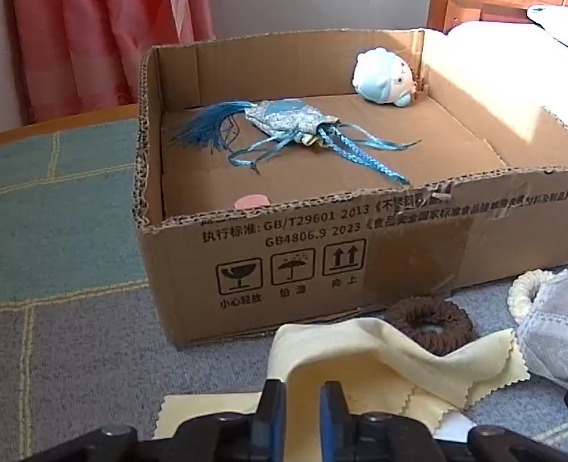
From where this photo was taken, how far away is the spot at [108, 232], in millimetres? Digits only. 316
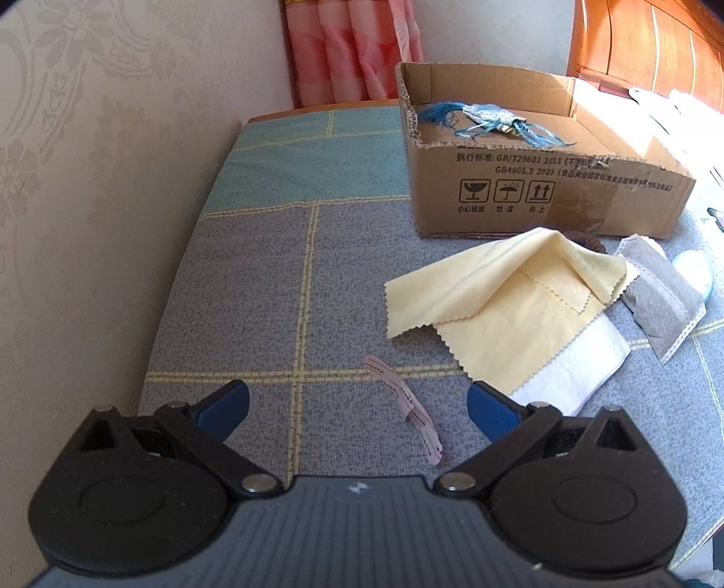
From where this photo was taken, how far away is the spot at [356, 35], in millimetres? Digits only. 588
